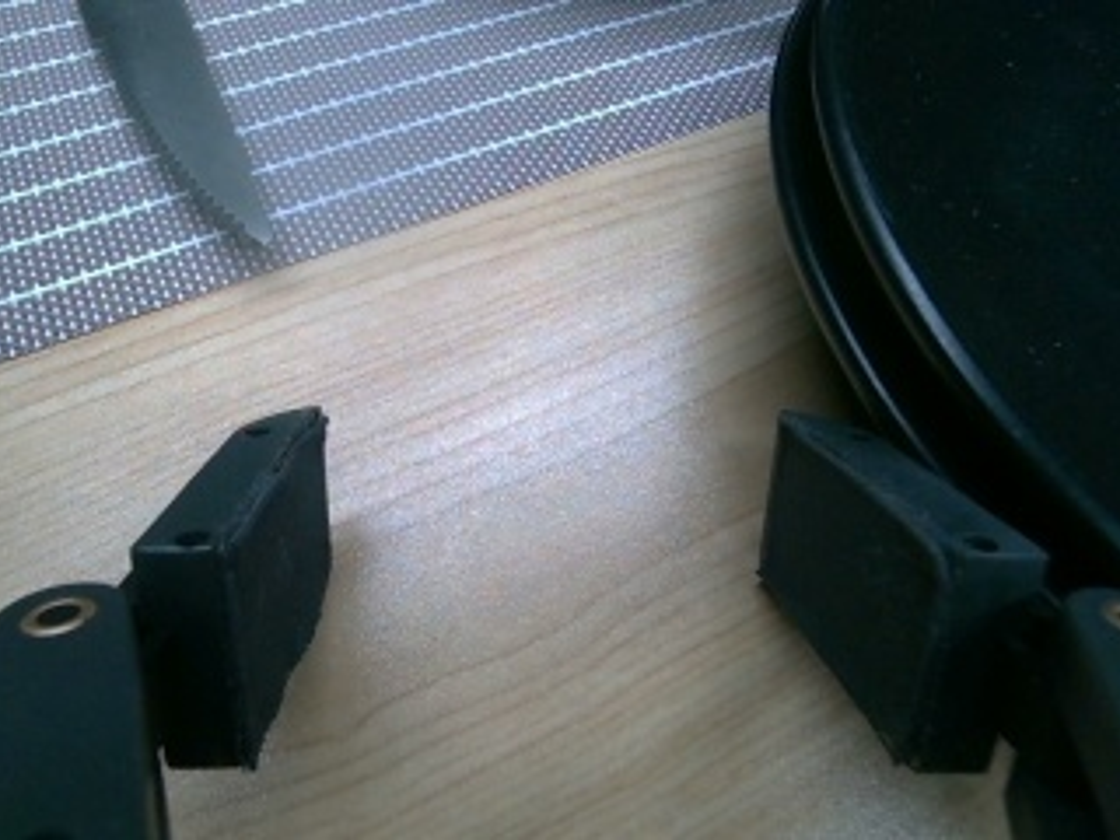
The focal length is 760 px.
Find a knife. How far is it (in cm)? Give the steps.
Position in the image: (169, 106)
Edge pixels: (148, 136), (222, 104)
Size in pixels = √((222 − 148)² + (136 − 104)²) = 81 px
Physical size ≈ 1.6 cm
Distance from the camera = focal length × physical size / size in pixels = 760 × 1.6 / 81 = 15.0 cm
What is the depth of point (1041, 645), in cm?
6.4
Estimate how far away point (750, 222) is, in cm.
14.1
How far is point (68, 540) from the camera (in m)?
0.107
